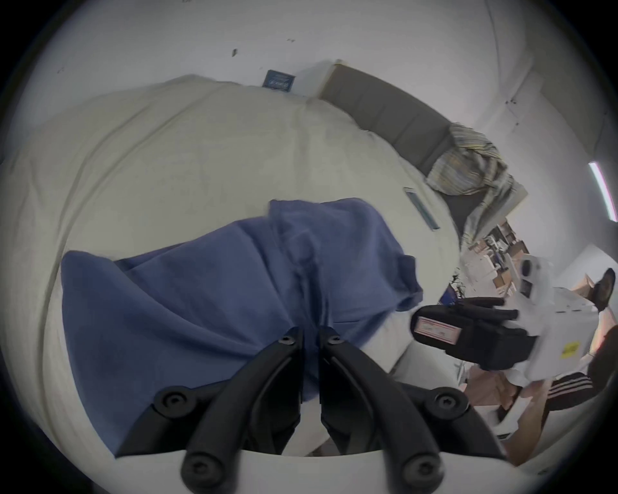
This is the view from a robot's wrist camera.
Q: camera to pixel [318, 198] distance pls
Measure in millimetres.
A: Approximately 286 millimetres.
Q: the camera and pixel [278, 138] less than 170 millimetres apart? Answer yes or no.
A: No.
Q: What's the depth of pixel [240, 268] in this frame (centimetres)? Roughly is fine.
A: Approximately 14 centimetres.
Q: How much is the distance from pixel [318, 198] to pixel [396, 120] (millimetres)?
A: Approximately 679 millimetres.
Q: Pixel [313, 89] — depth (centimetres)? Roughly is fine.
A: Approximately 91 centimetres.
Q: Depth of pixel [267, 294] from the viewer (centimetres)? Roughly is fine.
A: Approximately 14 centimetres.
